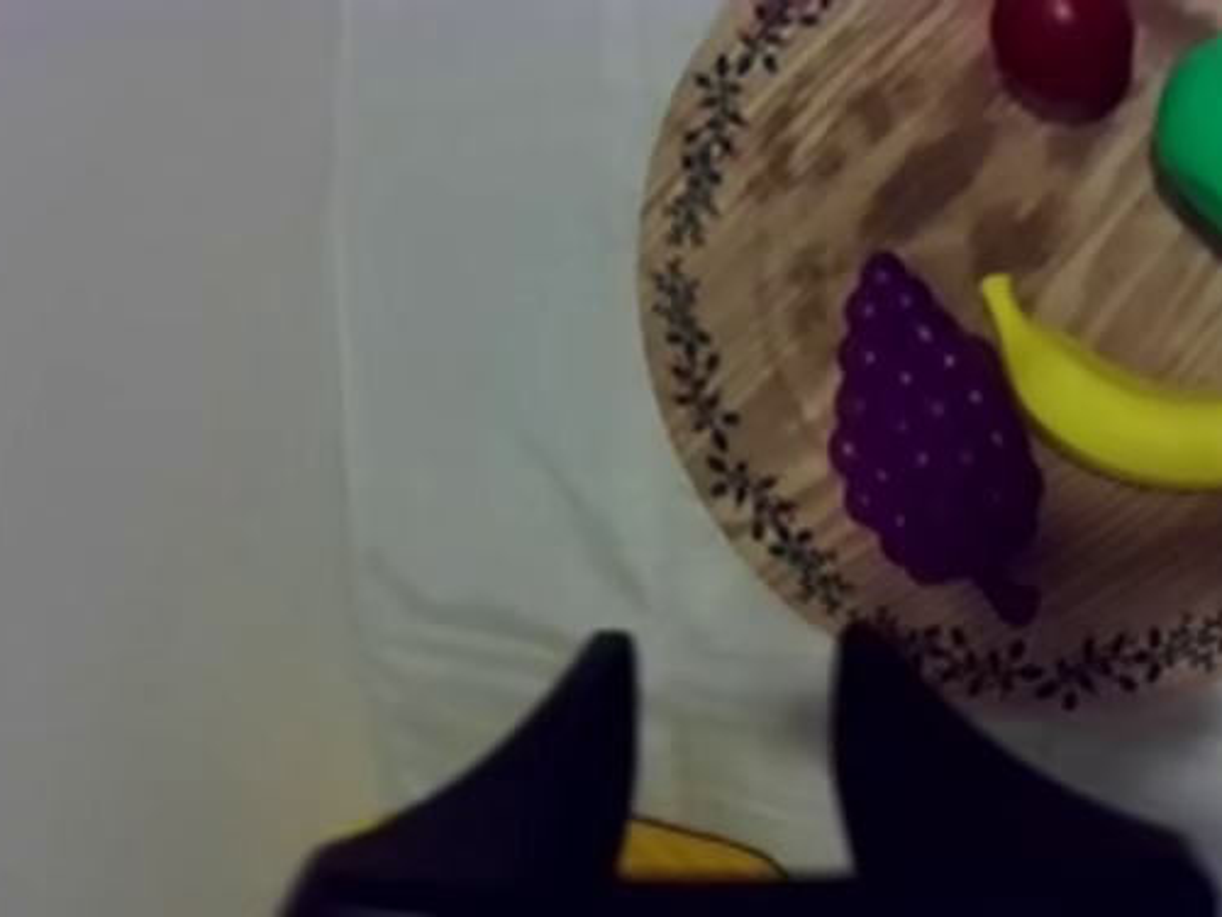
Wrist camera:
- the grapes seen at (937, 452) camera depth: 305 millimetres
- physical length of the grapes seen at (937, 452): 121 millimetres
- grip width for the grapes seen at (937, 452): 66 millimetres
